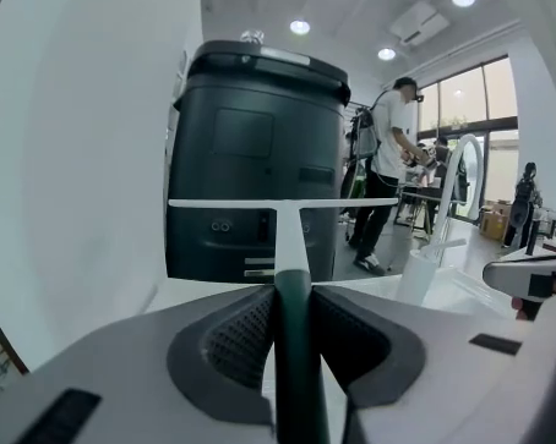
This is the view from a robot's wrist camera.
the spot at pixel column 345, row 311 observed depth	79mm
depth to the spot at pixel column 203, row 263	513mm
range to the spot at pixel column 356, row 69	4254mm
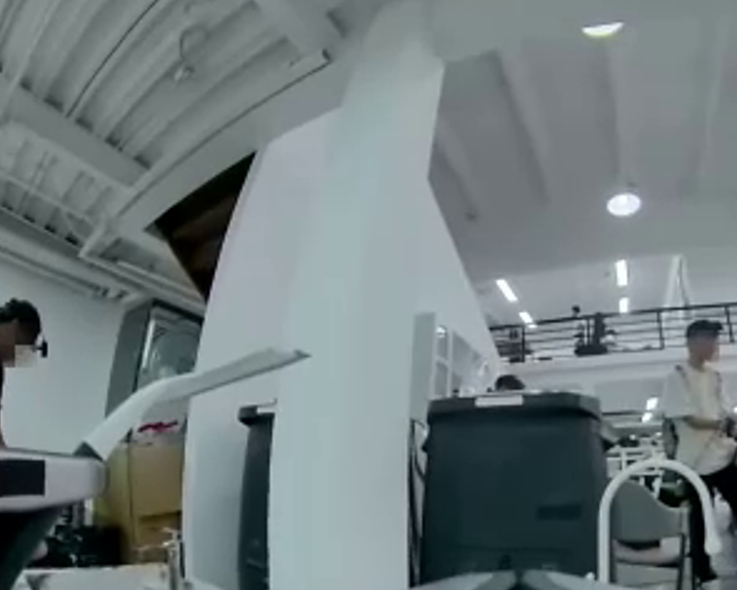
the spot at pixel column 478, row 213 observed depth	6566mm
depth to the spot at pixel column 238, row 281	1698mm
range to the spot at pixel column 448, row 448	980mm
